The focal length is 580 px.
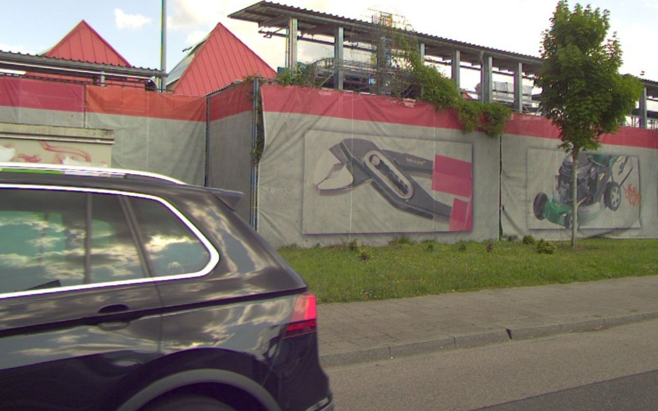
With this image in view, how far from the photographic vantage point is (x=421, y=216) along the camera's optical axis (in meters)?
16.9

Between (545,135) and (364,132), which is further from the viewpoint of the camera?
(545,135)

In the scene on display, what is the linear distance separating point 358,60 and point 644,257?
335 inches

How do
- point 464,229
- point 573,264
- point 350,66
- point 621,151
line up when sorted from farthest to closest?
point 621,151 > point 464,229 > point 350,66 > point 573,264

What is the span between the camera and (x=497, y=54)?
2132 centimetres

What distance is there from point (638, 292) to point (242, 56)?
40.3 m

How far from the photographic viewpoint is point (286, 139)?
14.3m

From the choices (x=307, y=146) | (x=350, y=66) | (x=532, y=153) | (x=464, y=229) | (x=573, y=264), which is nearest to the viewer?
(x=573, y=264)

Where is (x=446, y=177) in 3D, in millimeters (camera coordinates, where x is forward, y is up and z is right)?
(17379, 816, 3434)

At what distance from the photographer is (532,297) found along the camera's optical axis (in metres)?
9.75

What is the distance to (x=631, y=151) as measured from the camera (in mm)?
22518

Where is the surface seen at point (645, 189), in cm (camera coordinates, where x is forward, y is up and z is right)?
(2295, 63, 1200)

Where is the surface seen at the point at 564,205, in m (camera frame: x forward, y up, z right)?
(20.59, 0.02, 8.09)

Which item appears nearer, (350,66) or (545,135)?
(350,66)

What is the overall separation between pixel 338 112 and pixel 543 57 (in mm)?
7028

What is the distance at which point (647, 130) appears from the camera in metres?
23.1

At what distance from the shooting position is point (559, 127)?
1727 cm

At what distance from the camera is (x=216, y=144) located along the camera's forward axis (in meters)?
15.8

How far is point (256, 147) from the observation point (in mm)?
13841

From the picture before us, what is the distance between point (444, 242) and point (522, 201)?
15.4 feet

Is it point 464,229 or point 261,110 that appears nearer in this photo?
point 261,110

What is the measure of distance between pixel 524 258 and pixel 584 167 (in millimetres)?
9238

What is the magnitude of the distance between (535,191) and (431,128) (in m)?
4.99
